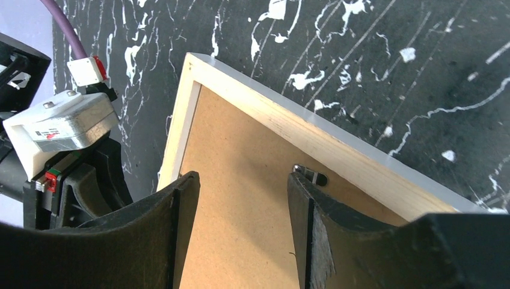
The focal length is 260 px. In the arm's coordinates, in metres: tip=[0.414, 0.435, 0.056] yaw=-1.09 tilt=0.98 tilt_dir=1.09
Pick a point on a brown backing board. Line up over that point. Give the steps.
Brown backing board: at (241, 156)
Where the gripper would land: (267, 170)
Offset right in the image ≈ -0.022 m
Offset up in the image ≈ 0.007 m
Image right, in the arm's axes = (cos(yaw), sin(yaw)) = (cos(-1.09), sin(-1.09)) = (0.462, -0.887)
Image up, in the arm's axes = (-sin(yaw), cos(yaw)) = (0.887, 0.462)
Move = offset right × image right + offset up × image up = -0.022 × (0.462, -0.887) + 0.007 × (0.887, 0.462) = (-0.004, 0.023) m
Target = tip + move = (0.414, 0.435) + (-0.004, 0.023) = (0.410, 0.458) m
Length of the move = √((-0.004)² + 0.023²) = 0.023 m
Lined up before the move (within 0.02 m)? 0.023 ≥ 0.02, so no
